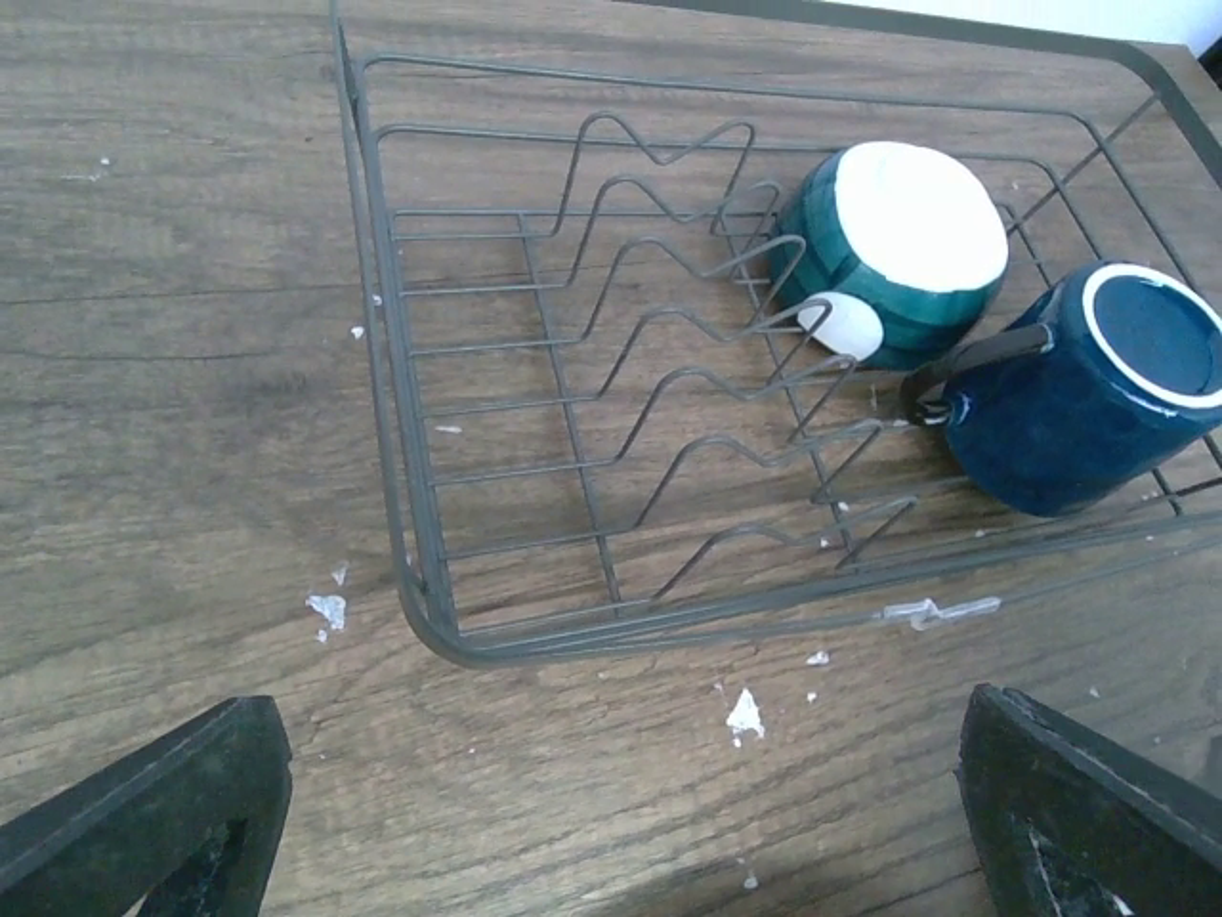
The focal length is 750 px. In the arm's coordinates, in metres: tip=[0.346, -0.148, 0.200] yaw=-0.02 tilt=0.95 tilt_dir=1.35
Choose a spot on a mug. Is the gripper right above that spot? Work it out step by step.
Mug: pixel (1062, 405)
Spot straight below the gripper: (476, 814)
Offset right in the picture ~ 0.214 m
Offset up in the picture ~ 0.148 m
Picture right, in the arm's axes = (cos(yaw), sin(yaw)) = (cos(-0.02), sin(-0.02)) = (1.000, -0.020)
Picture up, in the arm's axes = (-sin(yaw), cos(yaw)) = (0.020, 1.000)
Move = offset right * picture right + offset up * picture up = 0.214 * (1.000, -0.020) + 0.148 * (0.020, 1.000) = (0.217, 0.144) m
Goal = tip + move = (0.346, -0.148) + (0.217, 0.144) = (0.563, -0.004) m
Length of the move = sqrt(0.217**2 + 0.144**2) = 0.260 m
Lined up (within 0.02 m)? 0.260 >= 0.02, so no
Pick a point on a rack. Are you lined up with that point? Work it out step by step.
Rack: pixel (631, 463)
Spot straight below the gripper: (476, 814)
Offset right in the picture ~ 0.055 m
Offset up in the picture ~ 0.142 m
Picture right, in the arm's axes = (cos(yaw), sin(yaw)) = (cos(-0.02), sin(-0.02)) = (1.000, -0.020)
Picture up, in the arm's axes = (-sin(yaw), cos(yaw)) = (0.020, 1.000)
Move = offset right * picture right + offset up * picture up = 0.055 * (1.000, -0.020) + 0.142 * (0.020, 1.000) = (0.058, 0.141) m
Goal = tip + move = (0.346, -0.148) + (0.058, 0.141) = (0.404, -0.007) m
Length of the move = sqrt(0.058**2 + 0.141**2) = 0.152 m
Lined up (within 0.02 m)? 0.152 >= 0.02, so no
